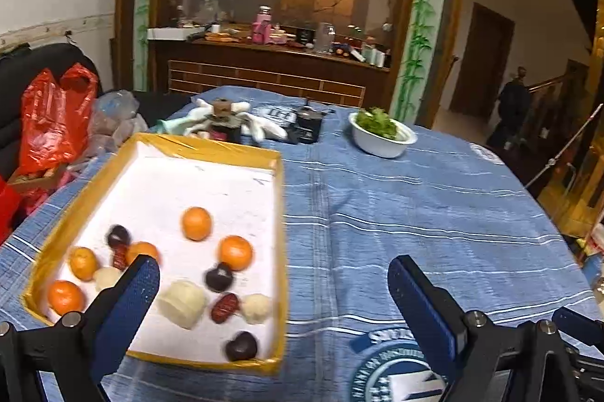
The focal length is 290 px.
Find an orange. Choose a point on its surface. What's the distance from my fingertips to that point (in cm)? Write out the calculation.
Where the fingertips would meet: at (273, 250), depth ~ 13.1 cm
Orange: at (235, 249), depth ~ 27.0 cm
Forward = object depth - fingertip depth = 27.0 - 13.1 = 13.9 cm
Right of the fingertips ~ -3.7 cm
Down from the fingertips ~ 3.7 cm
Distance = sqrt(forward**2 + right**2 + down**2) = sqrt(13.9**2 + (-3.7)**2 + 3.7**2) = 14.9 cm
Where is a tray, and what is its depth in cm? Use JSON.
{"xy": [157, 175], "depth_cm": 39.5}
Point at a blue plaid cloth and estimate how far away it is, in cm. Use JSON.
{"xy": [352, 393], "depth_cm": 17.6}
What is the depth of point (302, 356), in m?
0.206
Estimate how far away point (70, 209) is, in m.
0.252
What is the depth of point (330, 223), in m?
0.363
